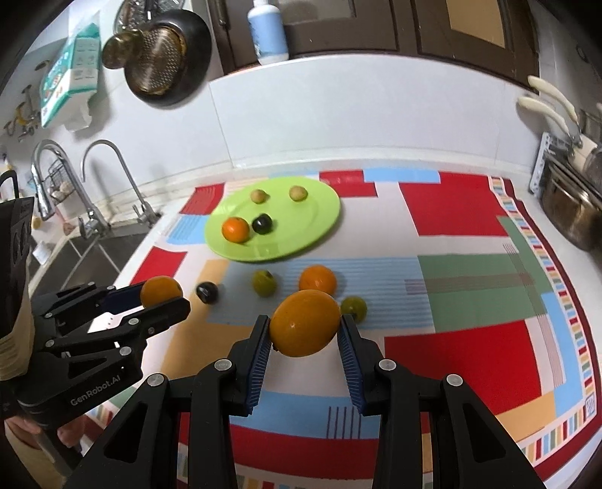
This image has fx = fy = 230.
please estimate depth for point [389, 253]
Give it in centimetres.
28.1 centimetres
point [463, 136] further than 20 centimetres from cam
Yes
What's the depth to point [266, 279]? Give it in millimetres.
250 millimetres
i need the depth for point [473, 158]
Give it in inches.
13.9 inches
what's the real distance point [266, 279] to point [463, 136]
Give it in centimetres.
45.1 centimetres
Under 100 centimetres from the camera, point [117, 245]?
Yes
